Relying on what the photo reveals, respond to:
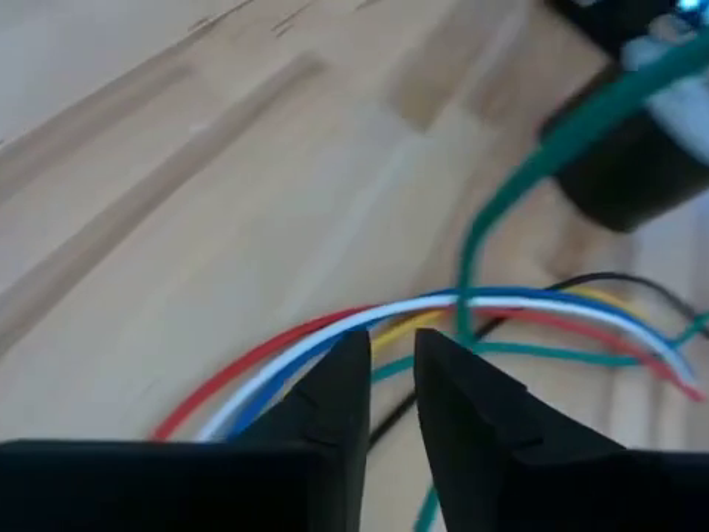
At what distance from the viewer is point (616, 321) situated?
10.73 inches

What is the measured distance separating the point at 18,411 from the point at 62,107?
126 mm

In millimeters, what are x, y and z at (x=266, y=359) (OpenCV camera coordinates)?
(-35, 37, 185)

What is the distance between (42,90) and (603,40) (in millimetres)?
476

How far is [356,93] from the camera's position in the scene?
28.3cm

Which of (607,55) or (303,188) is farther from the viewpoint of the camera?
(607,55)

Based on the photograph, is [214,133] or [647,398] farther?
[647,398]

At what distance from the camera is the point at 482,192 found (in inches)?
11.54

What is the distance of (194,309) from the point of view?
183mm

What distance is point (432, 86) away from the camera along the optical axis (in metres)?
0.32

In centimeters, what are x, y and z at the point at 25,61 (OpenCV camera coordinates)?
(-14.1, -8.8, 19.8)

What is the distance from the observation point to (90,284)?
0.17 m

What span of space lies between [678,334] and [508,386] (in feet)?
1.00

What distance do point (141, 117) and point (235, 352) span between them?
0.379 ft

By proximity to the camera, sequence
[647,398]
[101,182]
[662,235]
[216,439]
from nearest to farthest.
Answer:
1. [216,439]
2. [101,182]
3. [647,398]
4. [662,235]

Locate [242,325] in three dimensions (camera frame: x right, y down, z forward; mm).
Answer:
(-45, 24, 189)

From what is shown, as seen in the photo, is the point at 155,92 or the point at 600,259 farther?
the point at 600,259

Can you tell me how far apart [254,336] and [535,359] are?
148 millimetres

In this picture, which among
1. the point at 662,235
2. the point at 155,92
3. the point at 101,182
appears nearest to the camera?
the point at 101,182

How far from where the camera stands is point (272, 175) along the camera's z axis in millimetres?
229

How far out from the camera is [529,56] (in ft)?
1.31

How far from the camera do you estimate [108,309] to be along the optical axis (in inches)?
6.67

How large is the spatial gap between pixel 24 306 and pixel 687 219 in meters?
0.45
